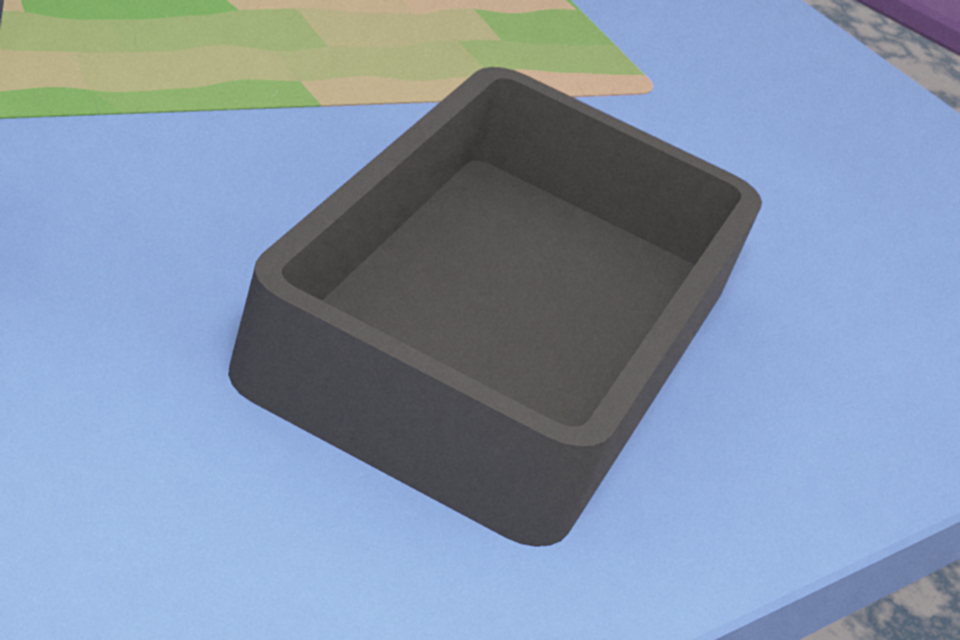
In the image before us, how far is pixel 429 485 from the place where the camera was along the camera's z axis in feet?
1.589

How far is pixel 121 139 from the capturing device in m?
0.585

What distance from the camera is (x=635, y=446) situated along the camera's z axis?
53.2 cm

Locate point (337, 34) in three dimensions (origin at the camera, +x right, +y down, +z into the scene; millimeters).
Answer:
(-57, -113, 685)

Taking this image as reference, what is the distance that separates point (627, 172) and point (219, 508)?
22.2 cm

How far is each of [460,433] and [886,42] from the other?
249.9 centimetres

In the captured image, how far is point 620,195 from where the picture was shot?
2.032 feet

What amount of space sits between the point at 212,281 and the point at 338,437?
0.078 metres

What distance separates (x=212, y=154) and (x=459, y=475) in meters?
0.175

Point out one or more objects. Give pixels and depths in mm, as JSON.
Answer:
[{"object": "tray", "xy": [499, 291], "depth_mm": 572}]

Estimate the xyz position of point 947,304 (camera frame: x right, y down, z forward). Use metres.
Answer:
(0.177, -0.006, 0.655)

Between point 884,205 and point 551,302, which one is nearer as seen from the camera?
point 551,302

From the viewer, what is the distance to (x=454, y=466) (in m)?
0.478

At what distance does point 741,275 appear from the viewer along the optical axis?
2.065ft

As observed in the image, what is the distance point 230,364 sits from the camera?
0.502m

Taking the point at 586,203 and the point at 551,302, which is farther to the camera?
the point at 586,203

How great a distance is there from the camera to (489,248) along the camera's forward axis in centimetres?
59.0

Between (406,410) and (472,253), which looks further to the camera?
(472,253)
